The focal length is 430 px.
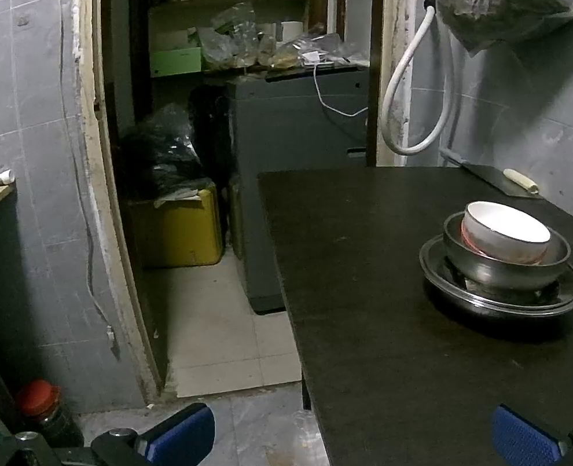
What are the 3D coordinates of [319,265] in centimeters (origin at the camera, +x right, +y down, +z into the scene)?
(3.4, 3.5, 45.0)

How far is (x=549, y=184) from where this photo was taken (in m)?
0.649

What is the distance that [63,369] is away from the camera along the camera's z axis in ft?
3.700

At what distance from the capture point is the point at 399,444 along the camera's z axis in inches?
9.13

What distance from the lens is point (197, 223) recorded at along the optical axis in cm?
193.0

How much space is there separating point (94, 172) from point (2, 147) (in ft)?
0.859

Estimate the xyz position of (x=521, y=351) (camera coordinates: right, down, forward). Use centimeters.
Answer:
(19.0, 9.2, 30.2)

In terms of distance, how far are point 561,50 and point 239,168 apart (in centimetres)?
103.8

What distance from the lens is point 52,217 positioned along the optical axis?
3.178ft

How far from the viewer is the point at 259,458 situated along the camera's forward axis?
1.050 metres

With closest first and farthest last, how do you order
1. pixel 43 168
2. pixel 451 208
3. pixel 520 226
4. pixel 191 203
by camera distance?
1. pixel 520 226
2. pixel 451 208
3. pixel 43 168
4. pixel 191 203

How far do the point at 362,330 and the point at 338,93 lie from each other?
1156 millimetres

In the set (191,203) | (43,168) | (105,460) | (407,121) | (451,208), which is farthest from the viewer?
(191,203)

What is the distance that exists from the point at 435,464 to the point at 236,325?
56.47 inches

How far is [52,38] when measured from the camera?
2.669 ft

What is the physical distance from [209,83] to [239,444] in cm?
166.9

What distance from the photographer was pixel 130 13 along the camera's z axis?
1.868 metres

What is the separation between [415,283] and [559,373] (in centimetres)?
17.1

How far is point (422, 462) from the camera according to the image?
8.57 inches

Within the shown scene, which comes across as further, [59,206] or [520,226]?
[59,206]

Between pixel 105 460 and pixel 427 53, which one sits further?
pixel 427 53

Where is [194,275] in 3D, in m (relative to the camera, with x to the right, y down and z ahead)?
(-0.433, 0.187, 1.975)

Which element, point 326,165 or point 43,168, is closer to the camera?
point 43,168
